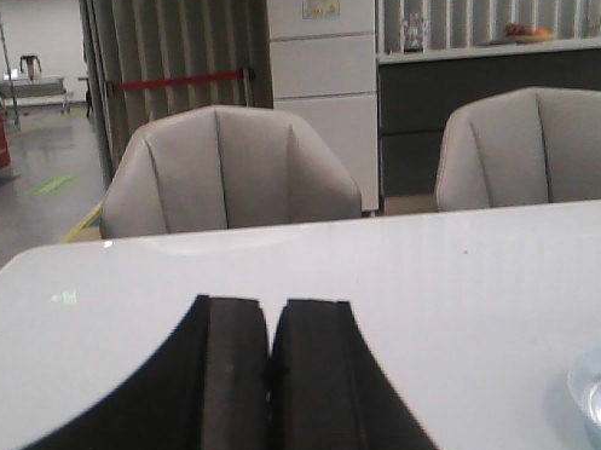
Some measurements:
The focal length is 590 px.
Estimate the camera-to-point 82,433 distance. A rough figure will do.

7 centimetres

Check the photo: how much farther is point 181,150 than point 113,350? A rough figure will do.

59 centimetres

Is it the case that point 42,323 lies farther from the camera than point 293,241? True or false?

false

